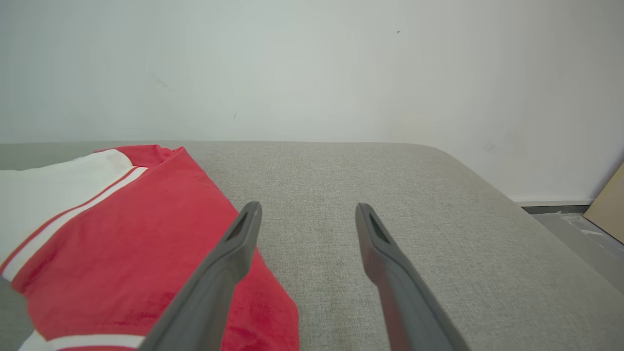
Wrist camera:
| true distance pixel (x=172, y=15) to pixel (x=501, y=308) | 0.70 m |
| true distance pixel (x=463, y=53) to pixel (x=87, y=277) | 0.74 m |
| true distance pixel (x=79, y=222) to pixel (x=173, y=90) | 0.48 m |
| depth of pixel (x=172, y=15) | 0.48 m |
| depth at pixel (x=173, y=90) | 0.55 m |
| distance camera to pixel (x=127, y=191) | 0.22 m |
